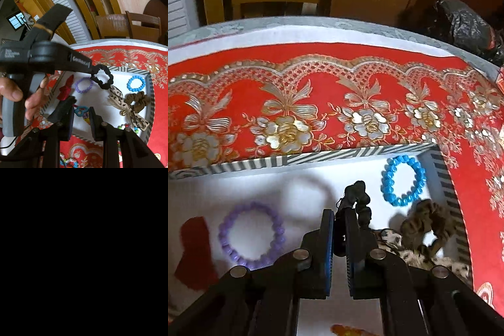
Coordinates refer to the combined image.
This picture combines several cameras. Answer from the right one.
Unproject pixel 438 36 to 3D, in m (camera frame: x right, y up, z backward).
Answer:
(0.371, 0.478, -0.551)

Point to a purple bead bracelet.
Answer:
(251,236)

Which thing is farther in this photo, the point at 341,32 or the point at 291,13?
the point at 291,13

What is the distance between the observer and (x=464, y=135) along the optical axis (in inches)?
11.94

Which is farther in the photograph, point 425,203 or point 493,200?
point 493,200

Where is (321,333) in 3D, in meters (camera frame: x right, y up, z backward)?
(-0.016, -0.171, -0.156)

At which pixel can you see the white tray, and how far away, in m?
(326,157), 0.198 m

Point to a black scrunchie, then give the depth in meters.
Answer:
(358, 200), 0.126 meters

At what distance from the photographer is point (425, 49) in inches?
14.70

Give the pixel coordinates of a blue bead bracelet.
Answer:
[402,181]

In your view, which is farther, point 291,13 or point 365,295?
point 291,13

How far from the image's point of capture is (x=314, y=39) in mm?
292

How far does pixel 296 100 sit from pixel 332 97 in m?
0.05

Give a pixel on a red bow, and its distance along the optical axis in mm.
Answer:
(193, 252), 147 mm

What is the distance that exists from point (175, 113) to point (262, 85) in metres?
0.13

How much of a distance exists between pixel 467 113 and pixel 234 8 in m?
0.83

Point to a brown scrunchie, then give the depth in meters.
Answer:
[426,222], 0.197 meters

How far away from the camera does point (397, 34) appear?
370 millimetres

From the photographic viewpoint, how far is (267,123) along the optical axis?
0.728 feet

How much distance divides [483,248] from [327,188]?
10.51 inches

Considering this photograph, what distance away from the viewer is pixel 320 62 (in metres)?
0.28

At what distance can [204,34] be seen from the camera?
24.7 cm

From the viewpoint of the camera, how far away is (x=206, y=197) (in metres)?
0.17
